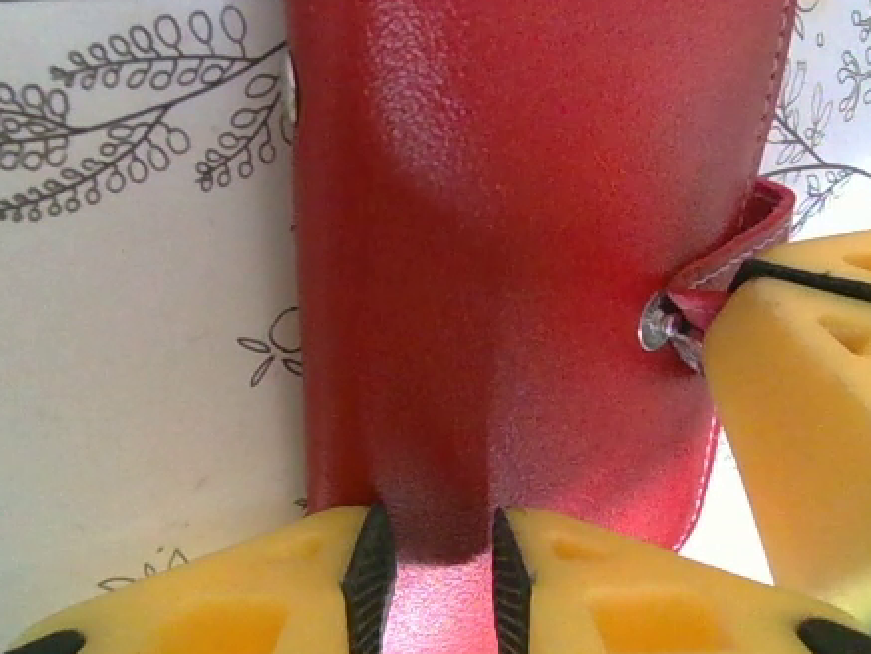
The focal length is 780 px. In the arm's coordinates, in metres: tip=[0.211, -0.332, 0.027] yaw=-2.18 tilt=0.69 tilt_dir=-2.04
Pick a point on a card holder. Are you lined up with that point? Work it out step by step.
Card holder: pixel (519, 218)
Spot straight below the gripper: (425, 530)
Offset right in the picture ≈ 0.012 m
Offset up in the picture ≈ 0.039 m
Picture right, in the arm's axes = (cos(yaw), sin(yaw)) = (cos(-2.18), sin(-2.18)) = (-0.572, -0.820)
Picture up, in the arm's axes = (-sin(yaw), cos(yaw)) = (0.820, -0.572)
Move = offset right × picture right + offset up × picture up = 0.012 × (-0.572, -0.820) + 0.039 × (0.820, -0.572) = (0.025, -0.032) m
Target = tip + move = (0.211, -0.332) + (0.025, -0.032) = (0.236, -0.364) m
Length of the move = √(0.025² + (-0.032)²) = 0.041 m
Lined up (within 0.02 m)? 0.041 ≥ 0.02, so no
